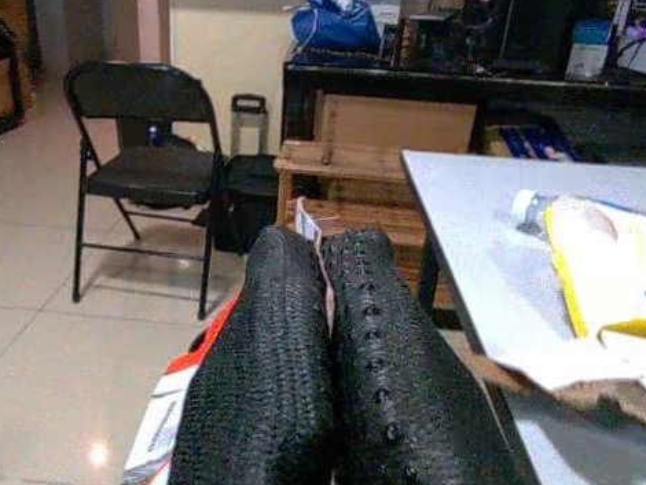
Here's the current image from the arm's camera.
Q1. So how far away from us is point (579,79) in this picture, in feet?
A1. About 5.1 feet

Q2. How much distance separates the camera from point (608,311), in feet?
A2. About 1.2 feet

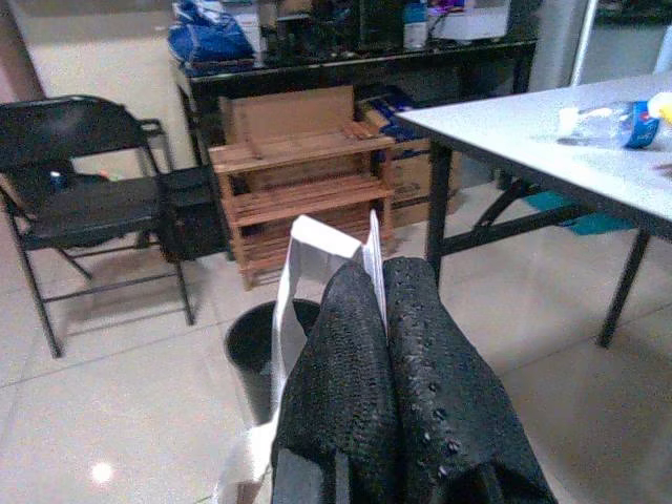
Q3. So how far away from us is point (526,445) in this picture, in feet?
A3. About 0.2 feet

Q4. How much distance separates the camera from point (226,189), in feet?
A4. About 4.0 feet

